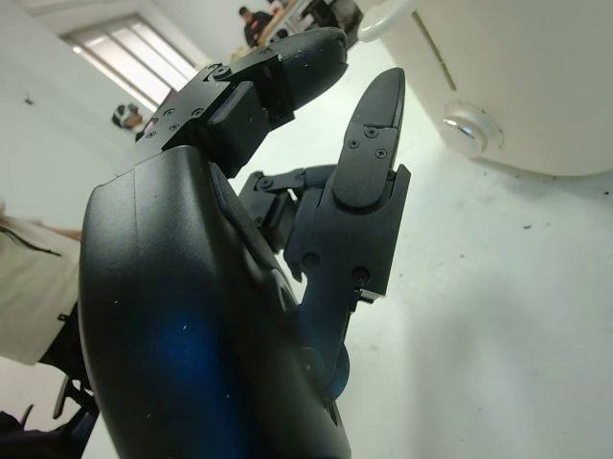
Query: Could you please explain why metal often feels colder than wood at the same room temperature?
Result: Metal conducts heat away from your skin faster than wood does.
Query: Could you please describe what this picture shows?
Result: A black robotic gripper is held over a white surface next to a smooth white object, with a blurry room in the background.
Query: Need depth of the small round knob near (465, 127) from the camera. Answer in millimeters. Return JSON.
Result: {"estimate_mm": 162}
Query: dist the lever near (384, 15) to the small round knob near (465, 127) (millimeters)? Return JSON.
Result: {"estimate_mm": 77}
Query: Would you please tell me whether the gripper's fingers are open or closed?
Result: Slightly open
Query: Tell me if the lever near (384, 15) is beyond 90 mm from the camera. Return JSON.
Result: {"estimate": true}
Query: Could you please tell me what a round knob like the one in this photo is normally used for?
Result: Turning to adjust a setting
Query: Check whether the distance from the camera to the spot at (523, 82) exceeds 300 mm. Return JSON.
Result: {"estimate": false}
